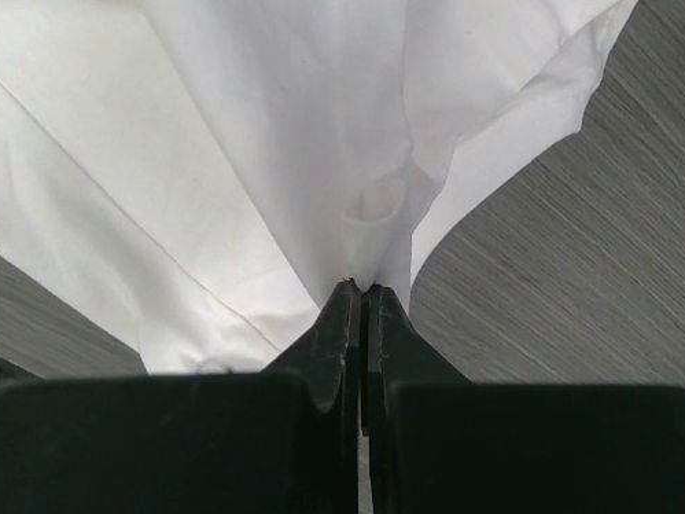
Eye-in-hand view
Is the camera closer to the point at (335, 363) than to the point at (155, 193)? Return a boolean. True
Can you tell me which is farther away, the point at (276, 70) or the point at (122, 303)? point at (122, 303)
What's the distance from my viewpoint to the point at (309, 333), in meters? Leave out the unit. 0.104
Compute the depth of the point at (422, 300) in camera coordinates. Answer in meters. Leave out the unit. 0.275
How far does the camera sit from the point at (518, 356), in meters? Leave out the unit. 0.295
